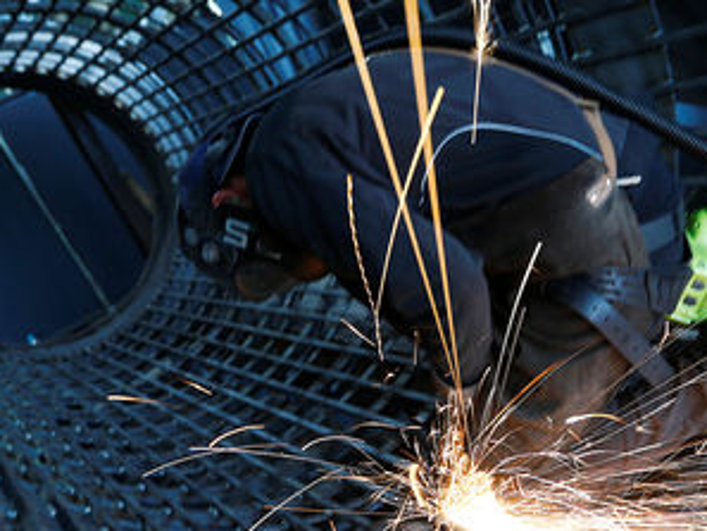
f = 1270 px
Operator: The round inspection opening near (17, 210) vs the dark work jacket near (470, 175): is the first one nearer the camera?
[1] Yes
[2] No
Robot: [2]
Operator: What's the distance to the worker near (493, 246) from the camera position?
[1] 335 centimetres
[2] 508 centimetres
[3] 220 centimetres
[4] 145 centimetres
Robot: [3]
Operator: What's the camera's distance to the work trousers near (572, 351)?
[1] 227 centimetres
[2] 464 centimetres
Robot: [1]
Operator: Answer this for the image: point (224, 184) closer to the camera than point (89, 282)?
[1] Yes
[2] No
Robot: [1]
